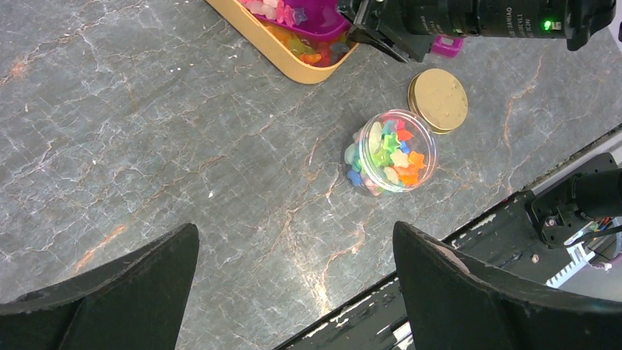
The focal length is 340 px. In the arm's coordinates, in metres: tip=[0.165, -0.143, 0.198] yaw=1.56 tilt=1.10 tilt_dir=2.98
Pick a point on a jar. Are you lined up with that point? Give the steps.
Jar: at (391, 150)
Going straight down, the gripper lands at: (239, 244)
Offset right in the picture: about 0.144 m
Offset up in the picture: about 0.094 m
Picture right, in the arm's axes = (cos(yaw), sin(yaw)) = (cos(1.56), sin(1.56)) = (0.011, 1.000)
Picture up, in the arm's axes = (-sin(yaw), cos(yaw)) = (-1.000, 0.011)
Move = offset right * picture right + offset up * picture up = 0.144 * (0.011, 1.000) + 0.094 * (-1.000, 0.011) = (-0.092, 0.145) m
Goal = tip + move = (0.165, -0.143) + (-0.092, 0.145) = (0.073, 0.002) m
Length of the move = sqrt((-0.092)^2 + 0.145^2) = 0.172 m
Lined up (within 0.02 m)? 0.172 >= 0.02, so no
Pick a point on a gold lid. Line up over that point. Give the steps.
Gold lid: at (437, 93)
Going straight down, the gripper lands at: (239, 244)
Offset right in the picture: about 0.239 m
Offset up in the picture: about 0.188 m
Picture right, in the arm's axes = (cos(yaw), sin(yaw)) = (cos(1.56), sin(1.56)) = (0.011, 1.000)
Picture up, in the arm's axes = (-sin(yaw), cos(yaw)) = (-1.000, 0.011)
Move = offset right * picture right + offset up * picture up = 0.239 * (0.011, 1.000) + 0.188 * (-1.000, 0.011) = (-0.185, 0.241) m
Goal = tip + move = (0.165, -0.143) + (-0.185, 0.241) = (-0.020, 0.098) m
Length of the move = sqrt((-0.185)^2 + 0.241^2) = 0.304 m
Lined up to begin with (within 0.02 m)? 0.304 >= 0.02, so no
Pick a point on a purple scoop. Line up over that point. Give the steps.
Purple scoop: at (323, 26)
Going straight down, the gripper lands at: (239, 244)
Offset right in the picture: about 0.078 m
Offset up in the picture: about 0.228 m
Picture right, in the arm's axes = (cos(yaw), sin(yaw)) = (cos(1.56), sin(1.56)) = (0.011, 1.000)
Picture up, in the arm's axes = (-sin(yaw), cos(yaw)) = (-1.000, 0.011)
Move = offset right * picture right + offset up * picture up = 0.078 * (0.011, 1.000) + 0.228 * (-1.000, 0.011) = (-0.227, 0.081) m
Goal = tip + move = (0.165, -0.143) + (-0.227, 0.081) = (-0.062, -0.062) m
Length of the move = sqrt((-0.227)^2 + 0.081^2) = 0.241 m
Lined up to begin with (within 0.02 m)? 0.241 >= 0.02, so no
